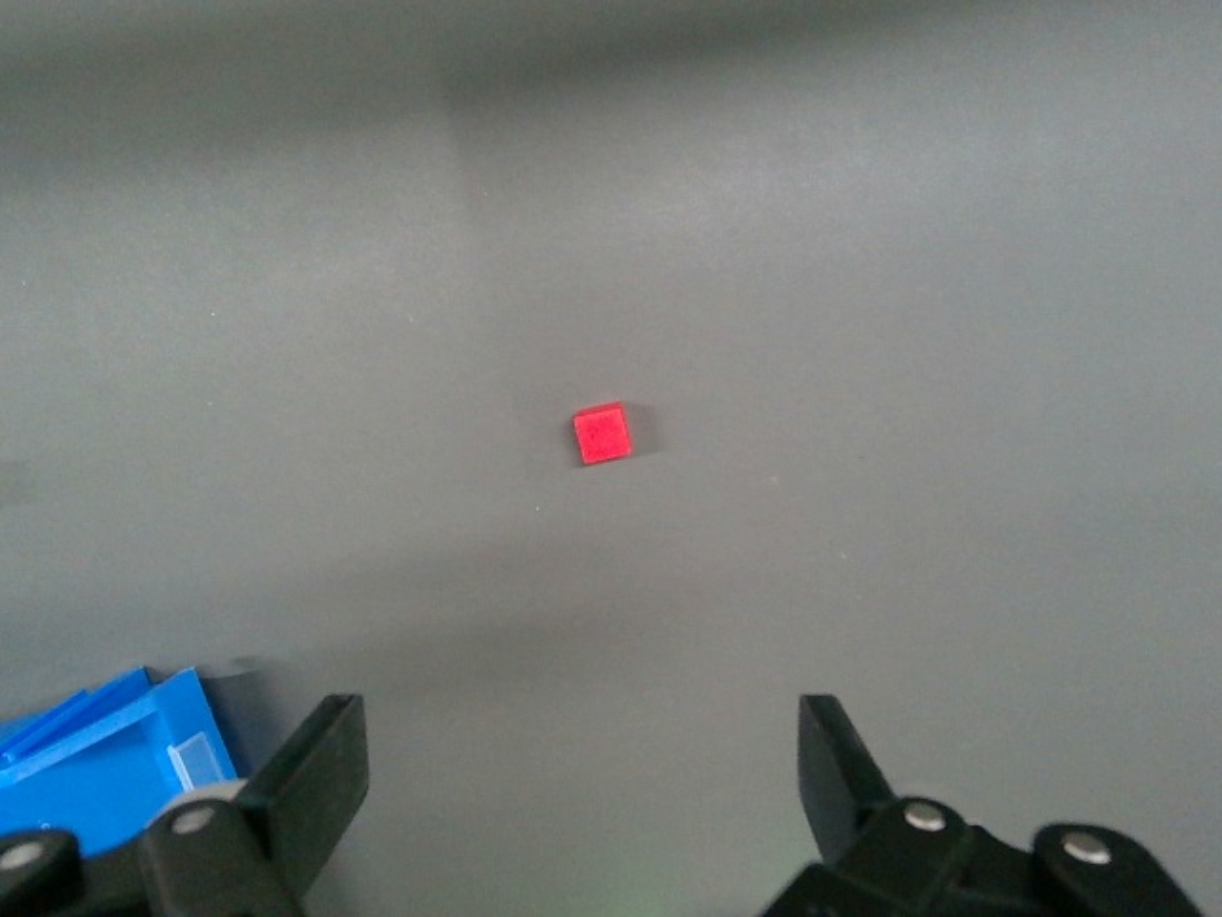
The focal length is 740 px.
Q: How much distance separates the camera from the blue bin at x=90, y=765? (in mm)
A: 626 mm
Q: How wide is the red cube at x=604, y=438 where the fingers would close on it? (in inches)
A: 1.5 in
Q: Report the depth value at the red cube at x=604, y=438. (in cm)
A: 56.7 cm
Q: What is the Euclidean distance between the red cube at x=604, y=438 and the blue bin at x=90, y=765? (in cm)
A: 52.4 cm
